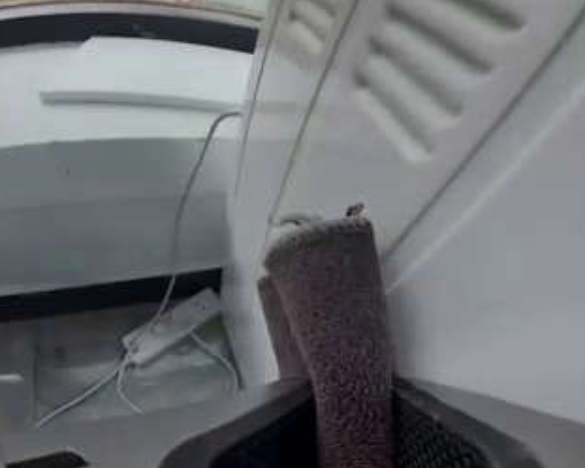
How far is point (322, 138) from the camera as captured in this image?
0.421ft

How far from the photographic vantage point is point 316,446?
8.7cm

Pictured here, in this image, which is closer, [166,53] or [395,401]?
[395,401]

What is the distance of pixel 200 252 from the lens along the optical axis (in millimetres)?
454

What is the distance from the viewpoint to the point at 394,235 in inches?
3.68

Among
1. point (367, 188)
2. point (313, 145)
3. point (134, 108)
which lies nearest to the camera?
point (367, 188)

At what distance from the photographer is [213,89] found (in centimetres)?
35.6

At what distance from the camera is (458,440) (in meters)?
0.054

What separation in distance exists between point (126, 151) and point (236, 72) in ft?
0.692

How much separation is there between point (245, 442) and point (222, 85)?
40.4cm

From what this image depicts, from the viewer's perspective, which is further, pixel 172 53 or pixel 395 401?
pixel 172 53

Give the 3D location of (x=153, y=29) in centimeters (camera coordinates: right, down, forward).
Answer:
(-24.5, -33.5, 41.1)

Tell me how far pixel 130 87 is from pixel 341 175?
332 mm

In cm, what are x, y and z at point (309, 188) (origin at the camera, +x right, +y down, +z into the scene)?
(0.8, -2.3, 14.4)

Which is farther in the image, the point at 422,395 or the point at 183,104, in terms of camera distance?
the point at 183,104

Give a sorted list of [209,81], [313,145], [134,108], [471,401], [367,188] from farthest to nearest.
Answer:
[209,81]
[134,108]
[313,145]
[367,188]
[471,401]

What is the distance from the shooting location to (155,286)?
495mm

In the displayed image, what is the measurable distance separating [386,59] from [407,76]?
0.042ft

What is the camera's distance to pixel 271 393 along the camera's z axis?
0.086 m

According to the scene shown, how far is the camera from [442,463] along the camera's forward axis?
5.9cm

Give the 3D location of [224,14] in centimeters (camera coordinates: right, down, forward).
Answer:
(-14.5, -41.1, 47.2)

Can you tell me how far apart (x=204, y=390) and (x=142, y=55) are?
53.9cm

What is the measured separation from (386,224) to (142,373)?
520 mm
